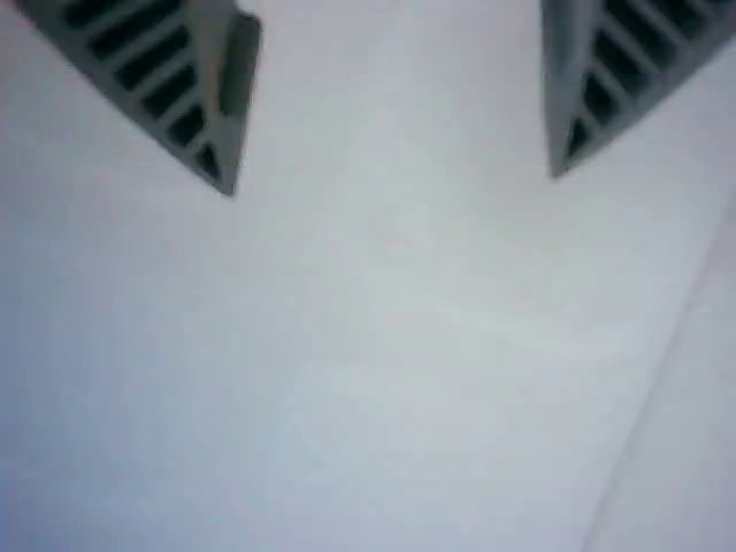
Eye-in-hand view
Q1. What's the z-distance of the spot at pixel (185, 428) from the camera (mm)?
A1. About 155 mm

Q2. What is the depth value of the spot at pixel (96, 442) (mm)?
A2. About 149 mm

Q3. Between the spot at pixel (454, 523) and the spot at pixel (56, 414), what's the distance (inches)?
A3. About 4.8 in

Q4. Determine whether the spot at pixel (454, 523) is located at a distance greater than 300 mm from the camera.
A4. No

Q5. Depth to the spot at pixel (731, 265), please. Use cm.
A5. About 21.9 cm

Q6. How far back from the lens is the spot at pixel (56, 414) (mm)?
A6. About 150 mm

